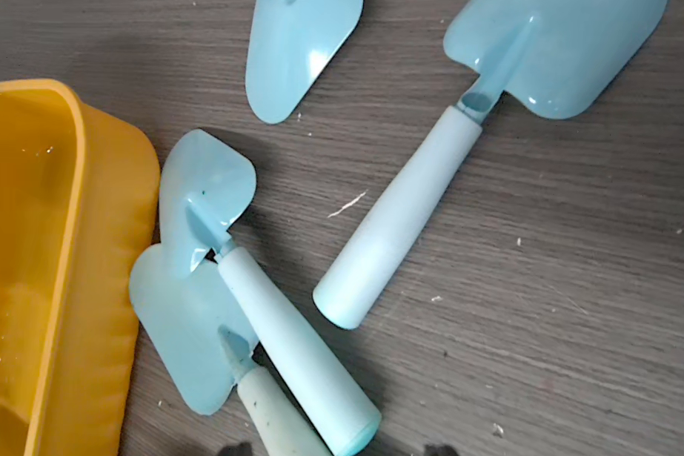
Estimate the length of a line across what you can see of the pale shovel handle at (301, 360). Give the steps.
Physical span ~ 10.4 cm
Opposite edges: (222, 255), (365, 445)
Span in the image = sqrt((365 - 222)**2 + (445 - 255)**2) = 238 px
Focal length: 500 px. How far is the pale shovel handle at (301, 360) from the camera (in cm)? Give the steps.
Depth = focal length * physical span / span in the image = 500 * 10.4 / 238 = 21.8 cm
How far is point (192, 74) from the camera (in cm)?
32.3
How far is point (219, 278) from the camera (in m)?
0.263
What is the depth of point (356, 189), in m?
0.251
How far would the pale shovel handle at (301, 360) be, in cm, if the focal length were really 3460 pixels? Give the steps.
Depth = focal length * physical span / span in the image = 3460 * 10.4 / 238 = 151.2 cm
